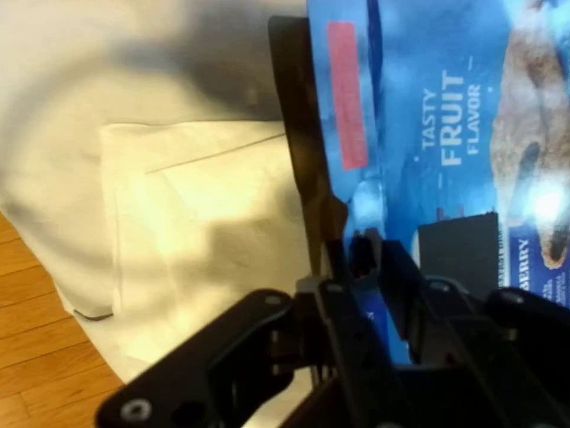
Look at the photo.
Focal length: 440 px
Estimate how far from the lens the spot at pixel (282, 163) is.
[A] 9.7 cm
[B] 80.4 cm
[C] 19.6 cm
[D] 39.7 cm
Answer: [C]
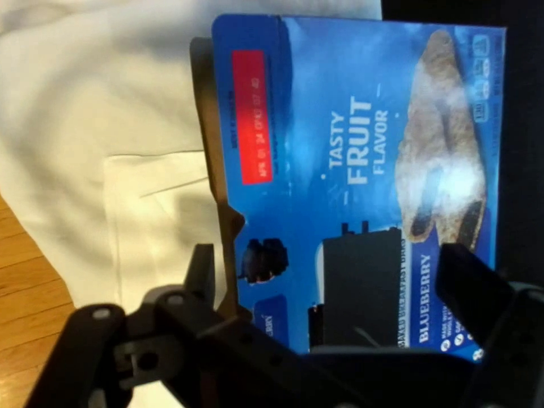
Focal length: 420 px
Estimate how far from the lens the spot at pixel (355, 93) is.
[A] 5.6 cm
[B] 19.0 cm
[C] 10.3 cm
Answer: [B]
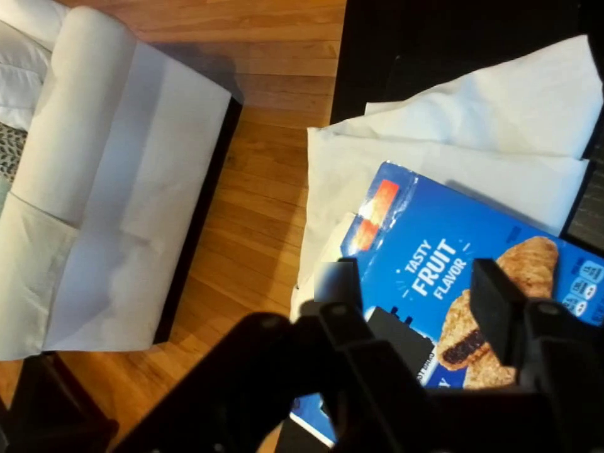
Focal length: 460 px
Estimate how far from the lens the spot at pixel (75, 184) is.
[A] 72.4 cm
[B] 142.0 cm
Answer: [B]
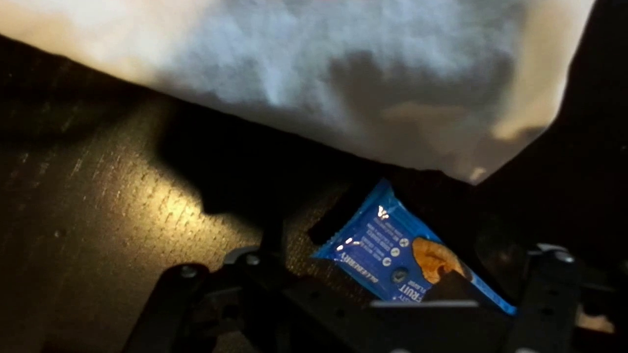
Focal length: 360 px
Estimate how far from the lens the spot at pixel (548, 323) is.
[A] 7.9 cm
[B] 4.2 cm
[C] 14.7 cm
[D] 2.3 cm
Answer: [A]
